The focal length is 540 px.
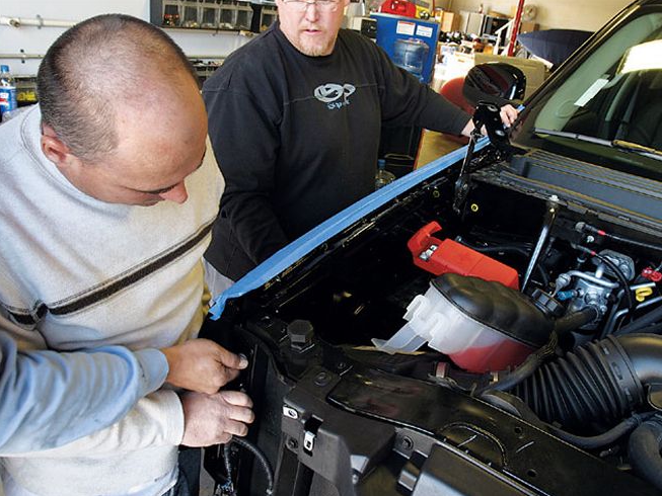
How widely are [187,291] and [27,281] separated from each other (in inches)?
11.7

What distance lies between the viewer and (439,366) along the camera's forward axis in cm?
115

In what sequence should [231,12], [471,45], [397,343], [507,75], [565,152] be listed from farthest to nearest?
[471,45]
[231,12]
[507,75]
[565,152]
[397,343]

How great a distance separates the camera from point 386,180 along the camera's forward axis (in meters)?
4.31

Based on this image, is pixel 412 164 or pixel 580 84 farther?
pixel 412 164

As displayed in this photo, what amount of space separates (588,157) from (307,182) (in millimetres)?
914

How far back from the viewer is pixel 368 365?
1028 mm

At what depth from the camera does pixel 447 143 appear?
6.76 meters

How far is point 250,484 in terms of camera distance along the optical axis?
3.94 ft

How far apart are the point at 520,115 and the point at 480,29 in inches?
400

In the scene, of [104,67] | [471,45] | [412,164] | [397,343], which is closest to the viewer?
[104,67]

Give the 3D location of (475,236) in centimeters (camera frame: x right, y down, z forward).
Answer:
(48, -4, 176)

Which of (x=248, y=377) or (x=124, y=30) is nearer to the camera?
(x=124, y=30)

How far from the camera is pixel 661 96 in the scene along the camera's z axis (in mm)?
1881

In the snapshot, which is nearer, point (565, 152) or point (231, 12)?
point (565, 152)

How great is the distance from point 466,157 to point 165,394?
3.97 ft

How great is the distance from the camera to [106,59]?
2.28ft

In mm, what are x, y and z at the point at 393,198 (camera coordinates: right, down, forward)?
(188, -147, 1607)

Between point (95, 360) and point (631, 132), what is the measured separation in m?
1.81

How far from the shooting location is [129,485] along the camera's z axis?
971 mm

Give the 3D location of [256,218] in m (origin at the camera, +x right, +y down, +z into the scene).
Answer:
(-0.23, -0.09, 1.69)

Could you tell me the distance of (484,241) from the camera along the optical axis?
173cm

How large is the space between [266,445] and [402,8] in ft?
16.0
